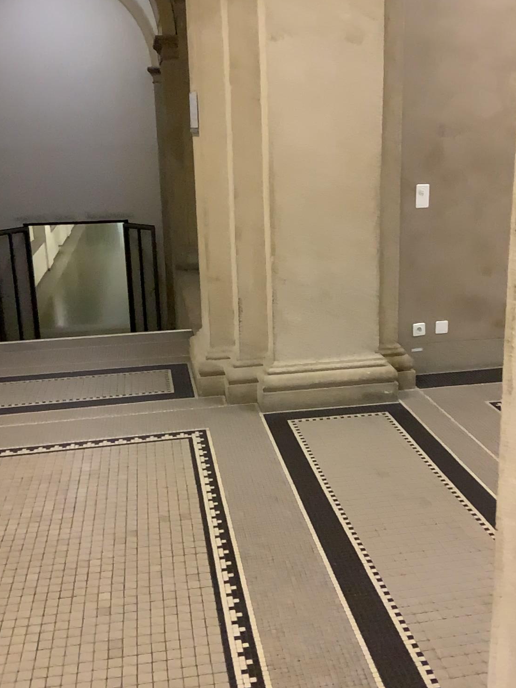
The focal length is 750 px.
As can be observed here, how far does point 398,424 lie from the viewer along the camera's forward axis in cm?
408

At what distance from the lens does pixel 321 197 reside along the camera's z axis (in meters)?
4.12

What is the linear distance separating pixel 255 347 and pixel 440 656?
238 cm

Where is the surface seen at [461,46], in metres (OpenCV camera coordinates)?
(1.22, -1.78, 4.36)

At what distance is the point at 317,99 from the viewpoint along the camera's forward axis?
396 centimetres

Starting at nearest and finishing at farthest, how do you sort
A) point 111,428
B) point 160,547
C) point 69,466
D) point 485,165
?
1. point 160,547
2. point 69,466
3. point 111,428
4. point 485,165

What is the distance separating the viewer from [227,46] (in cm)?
406

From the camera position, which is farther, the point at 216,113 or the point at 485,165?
the point at 485,165

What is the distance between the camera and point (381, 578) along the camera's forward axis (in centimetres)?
269

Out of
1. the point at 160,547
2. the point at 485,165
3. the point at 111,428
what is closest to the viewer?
the point at 160,547

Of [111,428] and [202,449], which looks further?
[111,428]

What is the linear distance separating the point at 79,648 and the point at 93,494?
3.43 feet

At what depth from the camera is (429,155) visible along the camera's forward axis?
14.7ft

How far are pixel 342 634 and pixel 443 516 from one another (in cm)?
91

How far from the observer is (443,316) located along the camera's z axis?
15.7 ft

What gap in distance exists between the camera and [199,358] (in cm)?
483

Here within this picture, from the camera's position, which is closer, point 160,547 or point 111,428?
point 160,547

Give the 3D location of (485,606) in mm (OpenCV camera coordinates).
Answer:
(751, 864, 2481)

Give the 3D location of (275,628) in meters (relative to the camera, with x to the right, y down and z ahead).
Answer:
(0.06, 0.92, 2.47)

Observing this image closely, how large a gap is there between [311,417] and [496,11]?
2.66 m

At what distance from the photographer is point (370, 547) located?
9.54ft

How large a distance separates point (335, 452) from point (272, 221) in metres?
1.32

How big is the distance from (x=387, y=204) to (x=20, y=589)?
2876 mm
